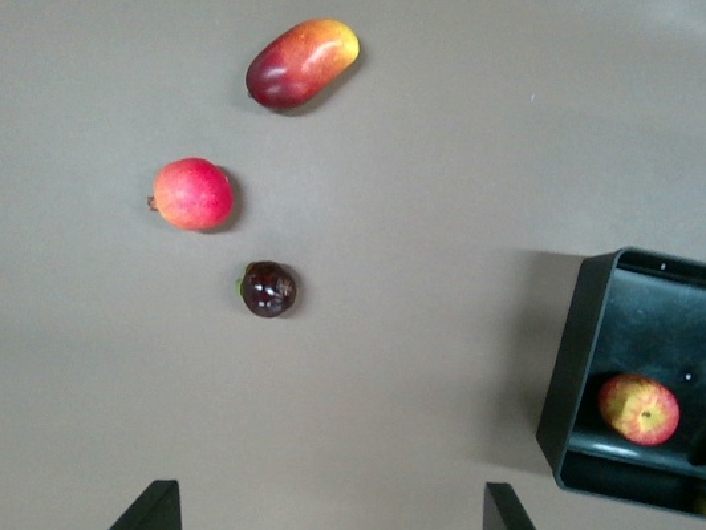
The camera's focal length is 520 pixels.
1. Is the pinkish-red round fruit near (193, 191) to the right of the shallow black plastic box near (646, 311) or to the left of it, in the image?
left
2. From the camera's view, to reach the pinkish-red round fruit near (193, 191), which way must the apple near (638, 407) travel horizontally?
left
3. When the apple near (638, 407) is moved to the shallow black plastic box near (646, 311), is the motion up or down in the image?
up
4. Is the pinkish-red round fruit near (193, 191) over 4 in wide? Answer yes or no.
no
